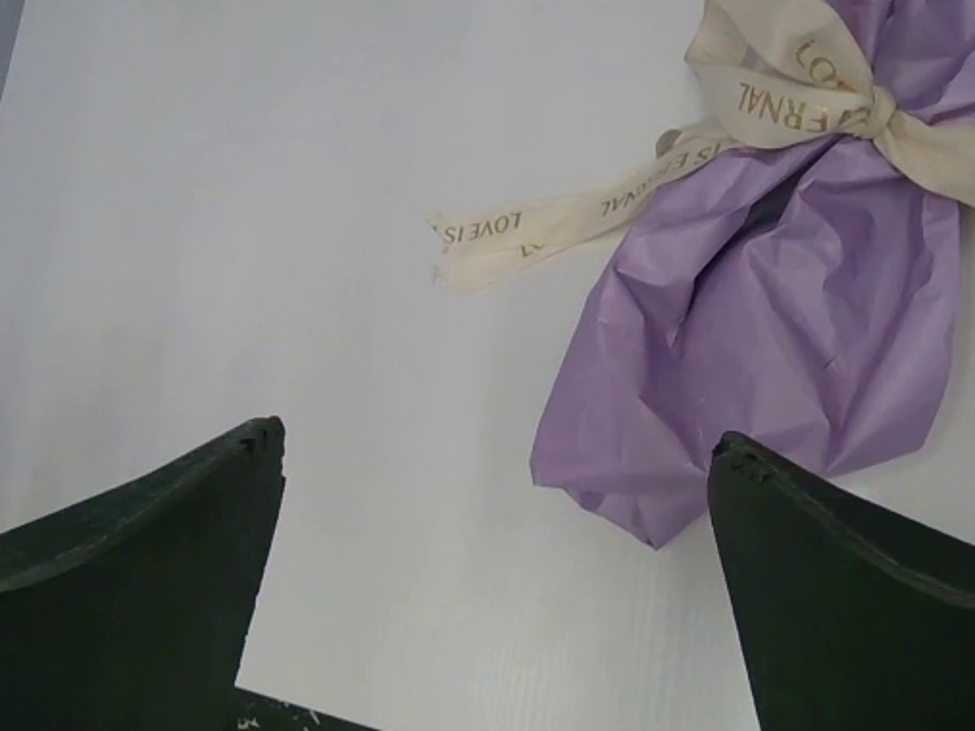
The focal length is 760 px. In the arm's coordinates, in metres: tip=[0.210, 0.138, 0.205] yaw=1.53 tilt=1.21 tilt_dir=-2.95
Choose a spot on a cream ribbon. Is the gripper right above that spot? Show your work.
Cream ribbon: pixel (785, 77)
Going straight down, the gripper lands at: (739, 507)
Offset right in the image: about 0.045 m
Offset up in the image: about 0.139 m
Image right, in the arm's axes = (cos(yaw), sin(yaw)) = (cos(1.53), sin(1.53)) = (0.041, 0.999)
Image up, in the arm's axes = (-sin(yaw), cos(yaw)) = (-0.999, 0.041)
Move = offset right * image right + offset up * image up = 0.045 * (0.041, 0.999) + 0.139 * (-0.999, 0.041) = (-0.137, 0.051) m
Goal = tip + move = (0.210, 0.138) + (-0.137, 0.051) = (0.073, 0.189) m
Distance to move = sqrt((-0.137)^2 + 0.051^2) = 0.146 m
Lined up (within 0.02 m)? 0.146 >= 0.02, so no
